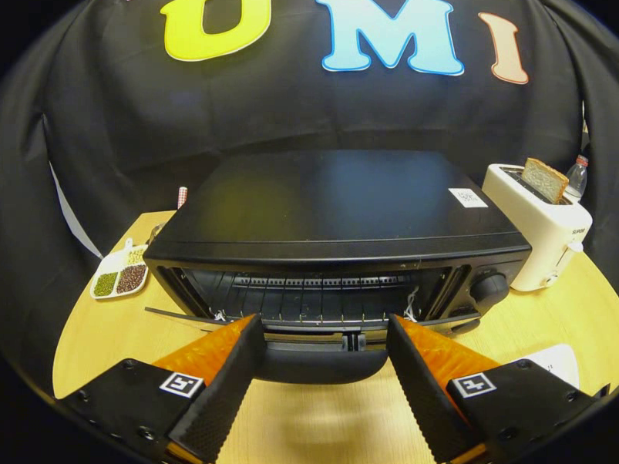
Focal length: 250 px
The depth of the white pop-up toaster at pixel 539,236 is 23 centimeters.
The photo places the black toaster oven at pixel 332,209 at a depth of 20 centimeters.
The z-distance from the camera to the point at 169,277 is 19 centimeters.
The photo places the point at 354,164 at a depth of 28 centimeters.
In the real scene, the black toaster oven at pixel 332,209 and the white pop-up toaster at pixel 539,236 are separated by 30 centimeters, point to point.
